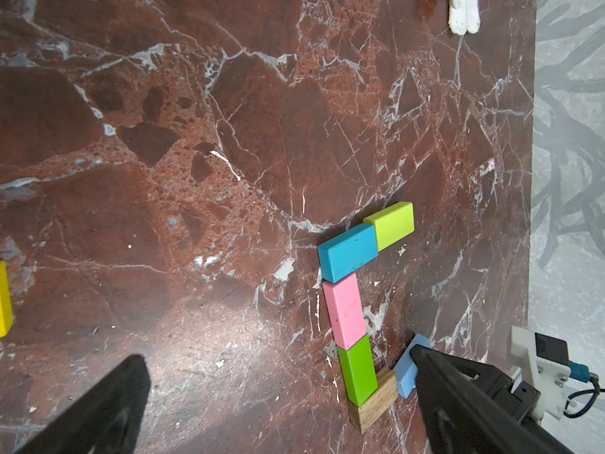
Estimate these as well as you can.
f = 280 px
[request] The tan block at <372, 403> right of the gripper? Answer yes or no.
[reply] Yes.
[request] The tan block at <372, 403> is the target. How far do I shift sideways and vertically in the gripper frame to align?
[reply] You'd move 8.9 centimetres right and 20.1 centimetres down.
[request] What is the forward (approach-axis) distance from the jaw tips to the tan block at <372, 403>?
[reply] I'd say 10.7 centimetres.
